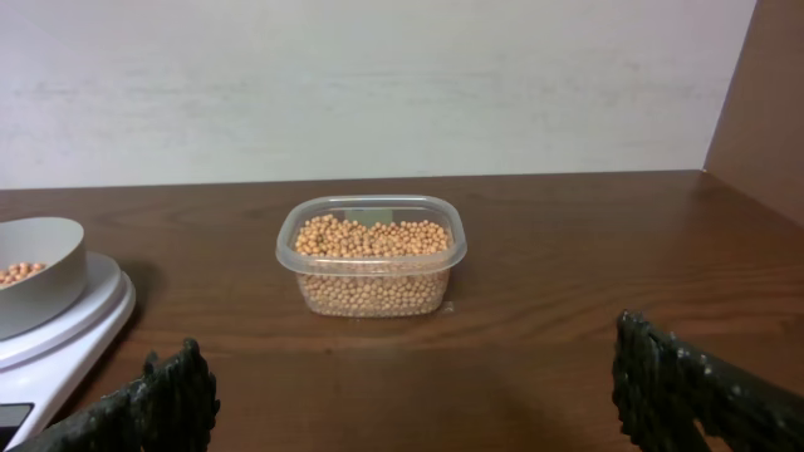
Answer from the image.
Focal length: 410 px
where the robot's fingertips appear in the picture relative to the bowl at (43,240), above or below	below
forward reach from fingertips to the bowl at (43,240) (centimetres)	25
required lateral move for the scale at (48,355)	left
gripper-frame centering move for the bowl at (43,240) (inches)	left by 13, then down by 4
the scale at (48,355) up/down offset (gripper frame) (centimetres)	down by 14
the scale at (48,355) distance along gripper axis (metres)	0.16
